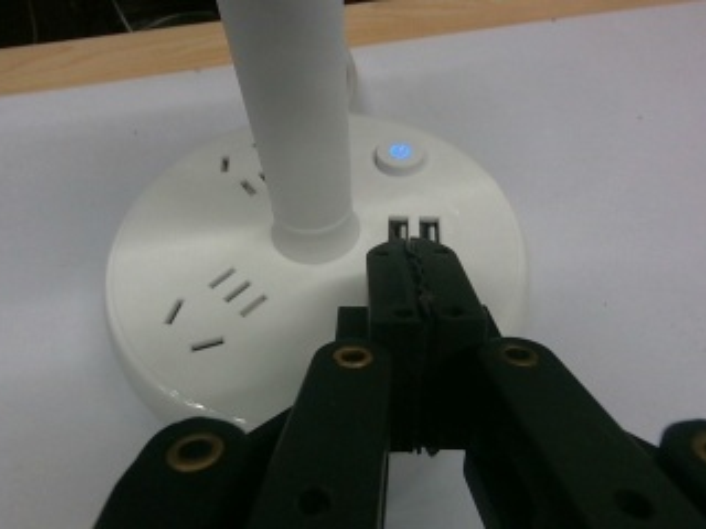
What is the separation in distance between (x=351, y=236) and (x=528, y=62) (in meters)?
0.176

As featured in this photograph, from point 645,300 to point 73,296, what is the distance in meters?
0.188

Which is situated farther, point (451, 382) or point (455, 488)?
point (455, 488)

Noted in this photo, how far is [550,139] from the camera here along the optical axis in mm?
205

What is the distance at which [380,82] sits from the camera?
0.776 ft

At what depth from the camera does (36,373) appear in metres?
0.144

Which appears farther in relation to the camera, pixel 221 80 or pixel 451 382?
pixel 221 80

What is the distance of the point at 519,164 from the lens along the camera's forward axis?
0.196 meters

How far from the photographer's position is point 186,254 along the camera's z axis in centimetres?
13.1

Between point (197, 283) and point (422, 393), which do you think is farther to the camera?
point (197, 283)

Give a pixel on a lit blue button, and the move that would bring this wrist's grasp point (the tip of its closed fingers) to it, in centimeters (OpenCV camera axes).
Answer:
(400,157), offset (0.3, -4.1, 3.7)

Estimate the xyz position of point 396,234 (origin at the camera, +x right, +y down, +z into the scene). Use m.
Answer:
(0.012, -0.008, 0.134)

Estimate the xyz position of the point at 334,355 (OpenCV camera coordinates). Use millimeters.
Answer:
(-3, 14, 72)

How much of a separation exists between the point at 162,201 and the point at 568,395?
0.405 feet

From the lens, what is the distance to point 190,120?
0.725 ft

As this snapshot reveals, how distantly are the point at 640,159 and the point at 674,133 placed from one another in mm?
27

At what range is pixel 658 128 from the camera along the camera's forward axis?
208 mm

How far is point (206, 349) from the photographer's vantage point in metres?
0.114
